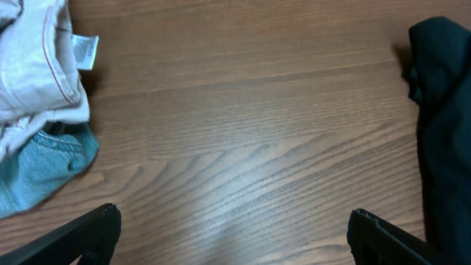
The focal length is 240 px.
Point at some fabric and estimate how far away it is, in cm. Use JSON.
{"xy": [440, 39], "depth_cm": 31.6}
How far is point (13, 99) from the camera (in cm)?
17.9
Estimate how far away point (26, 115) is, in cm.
19.8
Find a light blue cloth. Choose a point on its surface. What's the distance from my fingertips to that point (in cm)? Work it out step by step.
Where the fingertips would meet: pixel (233, 217), depth ≈ 9.5 cm
Light blue cloth: pixel (56, 155), depth ≈ 19.9 cm
Ahead = object depth - fingertip depth = 19.9 - 9.5 = 10.4 cm
Right of the fingertips ≈ -15.0 cm
Down from the fingertips ≈ -1.5 cm
Distance = sqrt(ahead^2 + right^2 + down^2) = sqrt(10.4^2 + (-15.0)^2 + (-1.5)^2) = 18.3 cm
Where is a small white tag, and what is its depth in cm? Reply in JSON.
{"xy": [84, 43], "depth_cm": 23.2}
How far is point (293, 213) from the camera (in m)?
0.268
